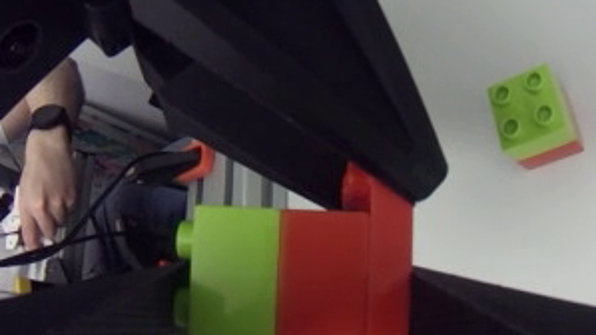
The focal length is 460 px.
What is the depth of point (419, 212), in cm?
24.5
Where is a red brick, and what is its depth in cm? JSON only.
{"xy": [343, 282], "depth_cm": 10.7}
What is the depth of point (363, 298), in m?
0.106
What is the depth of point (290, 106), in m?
0.088
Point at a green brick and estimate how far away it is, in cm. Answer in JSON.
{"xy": [230, 282], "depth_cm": 10.7}
